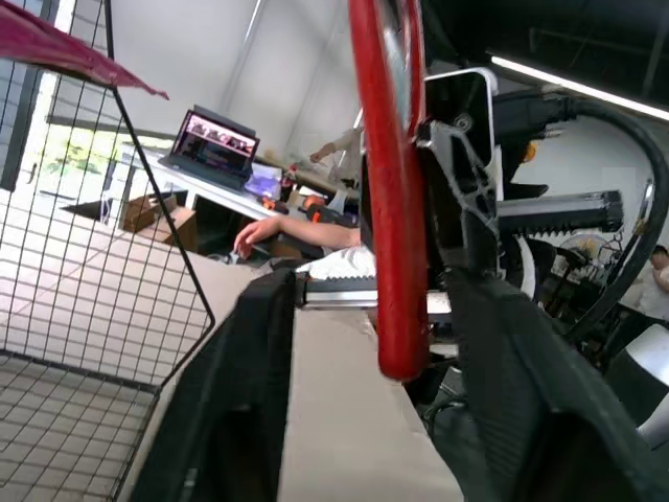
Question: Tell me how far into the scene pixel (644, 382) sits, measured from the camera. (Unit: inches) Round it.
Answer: Around 12 in

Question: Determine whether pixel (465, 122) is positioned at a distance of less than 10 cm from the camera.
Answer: No

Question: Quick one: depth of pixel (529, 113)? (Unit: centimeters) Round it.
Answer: Around 16 cm

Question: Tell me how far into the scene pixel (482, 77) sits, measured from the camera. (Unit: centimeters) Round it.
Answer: Around 15 cm

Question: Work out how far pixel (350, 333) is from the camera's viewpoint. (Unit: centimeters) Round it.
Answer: Around 54 cm

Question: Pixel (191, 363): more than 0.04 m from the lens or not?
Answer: Yes

